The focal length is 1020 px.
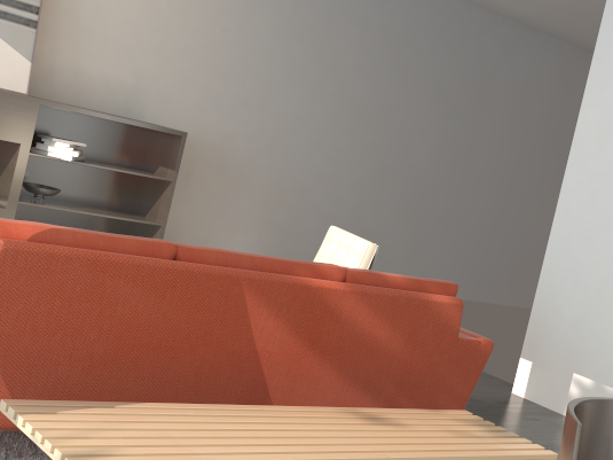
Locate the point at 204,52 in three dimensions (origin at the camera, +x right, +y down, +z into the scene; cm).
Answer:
(-89, -155, 881)

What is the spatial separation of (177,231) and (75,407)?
19.7 feet

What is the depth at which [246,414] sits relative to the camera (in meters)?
3.43

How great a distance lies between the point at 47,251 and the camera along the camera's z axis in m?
3.08

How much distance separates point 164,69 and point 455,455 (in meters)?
5.80

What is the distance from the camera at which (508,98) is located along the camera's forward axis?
36.9 feet

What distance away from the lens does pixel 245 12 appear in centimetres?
898

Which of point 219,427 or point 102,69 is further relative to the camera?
point 102,69

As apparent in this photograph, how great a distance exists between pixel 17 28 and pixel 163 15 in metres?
1.40

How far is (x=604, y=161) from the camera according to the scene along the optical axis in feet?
21.0

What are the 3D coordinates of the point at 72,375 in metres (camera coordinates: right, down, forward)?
(-0.75, 0.46, 3.31)

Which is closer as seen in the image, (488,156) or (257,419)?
(257,419)

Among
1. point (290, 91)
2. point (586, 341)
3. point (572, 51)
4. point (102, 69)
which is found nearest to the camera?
point (586, 341)

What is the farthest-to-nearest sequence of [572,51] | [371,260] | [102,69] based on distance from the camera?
[572,51] → [102,69] → [371,260]

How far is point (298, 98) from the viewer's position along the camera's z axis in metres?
9.52

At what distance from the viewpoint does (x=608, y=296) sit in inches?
246

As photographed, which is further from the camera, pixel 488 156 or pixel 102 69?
pixel 488 156

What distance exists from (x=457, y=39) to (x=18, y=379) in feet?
26.8

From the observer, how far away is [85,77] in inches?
324

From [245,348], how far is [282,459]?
0.69m

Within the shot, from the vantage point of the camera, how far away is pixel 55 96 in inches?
319

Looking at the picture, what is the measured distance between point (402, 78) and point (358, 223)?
1536 millimetres

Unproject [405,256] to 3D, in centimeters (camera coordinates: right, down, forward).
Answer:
(105, 28, 1077)
